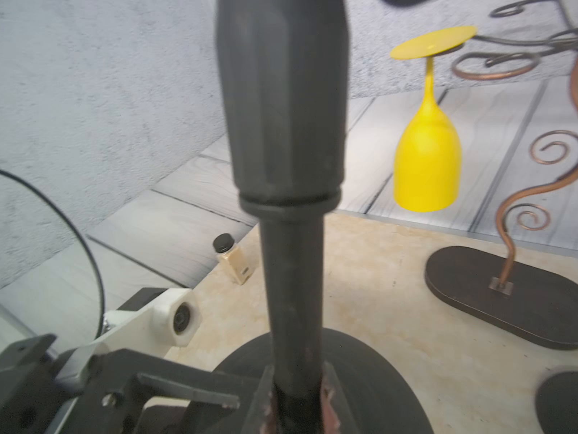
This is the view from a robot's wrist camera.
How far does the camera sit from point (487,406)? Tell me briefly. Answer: About 27.1 centimetres from the camera.
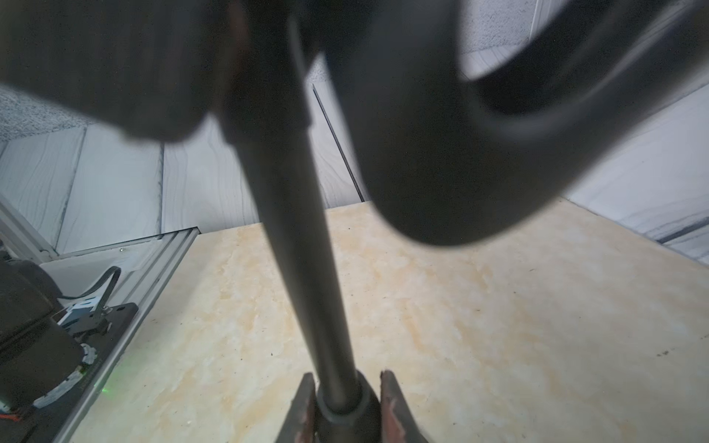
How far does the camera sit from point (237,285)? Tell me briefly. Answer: About 37.2 centimetres from the camera.
